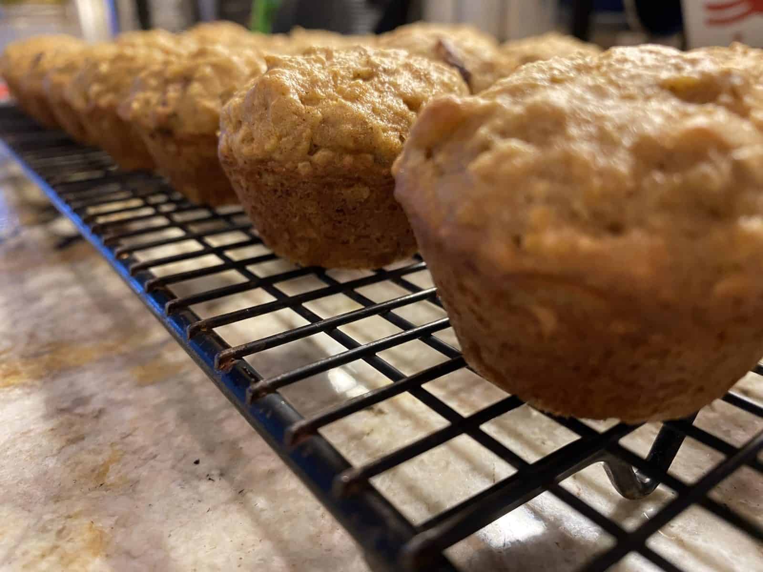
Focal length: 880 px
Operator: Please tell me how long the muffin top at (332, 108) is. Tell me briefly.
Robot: Approximately 62 mm.
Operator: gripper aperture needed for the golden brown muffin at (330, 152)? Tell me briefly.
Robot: Looks like 58 mm.
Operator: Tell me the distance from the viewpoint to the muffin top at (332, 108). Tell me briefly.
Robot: Depth: 218 mm.
